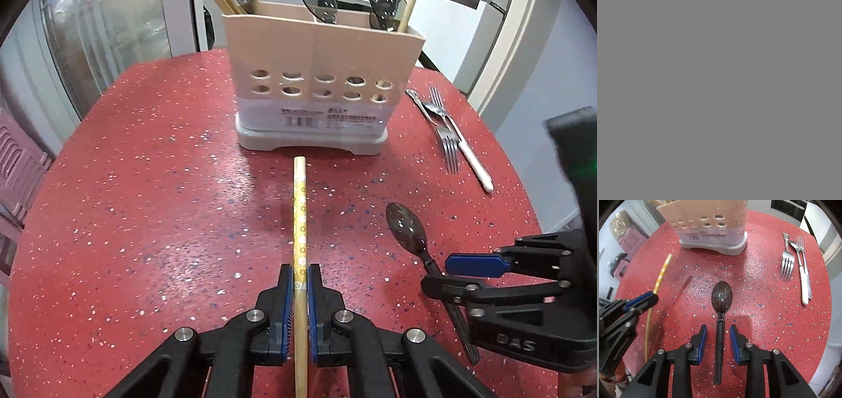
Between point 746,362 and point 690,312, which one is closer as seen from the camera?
point 746,362

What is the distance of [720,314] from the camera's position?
13.0 centimetres

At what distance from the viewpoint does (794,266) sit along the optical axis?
0.432ft

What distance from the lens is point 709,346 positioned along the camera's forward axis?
12.7 centimetres

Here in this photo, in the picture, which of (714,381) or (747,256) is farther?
(747,256)

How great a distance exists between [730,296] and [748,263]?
0.074 meters

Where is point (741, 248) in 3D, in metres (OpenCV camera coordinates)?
(0.043, -0.101, 0.143)

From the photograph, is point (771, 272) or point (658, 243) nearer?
point (771, 272)

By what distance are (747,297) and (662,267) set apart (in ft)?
0.670

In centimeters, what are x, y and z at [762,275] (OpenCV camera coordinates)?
(7.5, -4.9, 14.0)

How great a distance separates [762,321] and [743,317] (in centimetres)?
2.9

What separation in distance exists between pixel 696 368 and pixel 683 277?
160 mm

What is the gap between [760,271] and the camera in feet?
0.464

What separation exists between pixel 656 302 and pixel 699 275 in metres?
0.087

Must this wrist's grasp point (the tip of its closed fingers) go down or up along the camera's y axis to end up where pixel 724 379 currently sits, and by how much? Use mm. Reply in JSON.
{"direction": "down", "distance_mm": 79}

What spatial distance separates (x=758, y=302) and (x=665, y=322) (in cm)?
16.1

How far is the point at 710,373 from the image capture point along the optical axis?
0.116m

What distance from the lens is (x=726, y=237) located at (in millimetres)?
123

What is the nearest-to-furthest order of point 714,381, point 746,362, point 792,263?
point 746,362
point 714,381
point 792,263

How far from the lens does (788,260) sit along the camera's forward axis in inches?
4.71

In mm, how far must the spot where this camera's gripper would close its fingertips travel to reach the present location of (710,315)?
24

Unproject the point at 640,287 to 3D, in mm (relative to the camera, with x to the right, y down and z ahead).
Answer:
(-215, -45, 189)

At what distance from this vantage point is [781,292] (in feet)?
0.417

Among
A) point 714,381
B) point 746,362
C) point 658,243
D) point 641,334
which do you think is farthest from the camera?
point 658,243

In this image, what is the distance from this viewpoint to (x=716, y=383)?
9.3cm

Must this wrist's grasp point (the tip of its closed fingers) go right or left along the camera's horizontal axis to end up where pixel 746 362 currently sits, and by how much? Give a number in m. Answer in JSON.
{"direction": "right", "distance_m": 0.021}

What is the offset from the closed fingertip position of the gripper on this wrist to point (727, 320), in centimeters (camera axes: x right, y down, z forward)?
(1.2, -1.3, 0.3)
